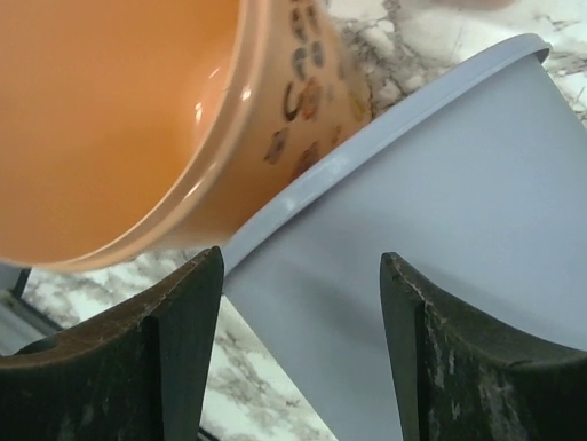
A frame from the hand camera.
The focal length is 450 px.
The spot at column 572, row 294 sits 14 cm from the camera.
The camera is separated from the spot at column 465, row 193 by 14 cm.
Measured from the camera, the spot at column 441, row 67 is 39 cm away.
The distance between the lens and the spot at column 365, row 261 is 15 cm.
